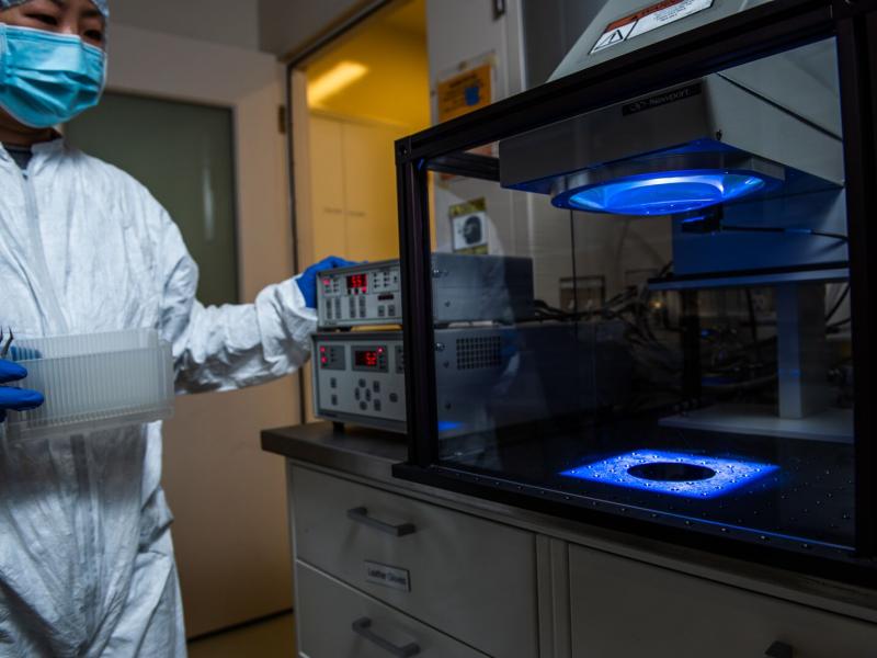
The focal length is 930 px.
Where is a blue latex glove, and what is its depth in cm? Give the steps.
Pixel: (311, 278)
Edges: (302, 294), (338, 257)
Span in pixels = √((338 − 302)² + (294 − 257)²) = 52 px
Physical span ≈ 7.9 cm
Depth = focal length × physical span ÷ span in pixels = 930 × 7.9 ÷ 52 = 141.3 cm
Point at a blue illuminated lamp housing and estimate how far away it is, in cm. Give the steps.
Pixel: (669, 182)
Edges: (550, 193), (783, 169)
Span in pixels = √((783 − 550)² + (193 − 169)²) = 234 px
Physical span ≈ 25.8 cm
Depth = focal length × physical span ÷ span in pixels = 930 × 25.8 ÷ 234 = 102.5 cm
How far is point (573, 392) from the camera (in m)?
1.407
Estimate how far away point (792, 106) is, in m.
1.002
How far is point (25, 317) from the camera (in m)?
1.203
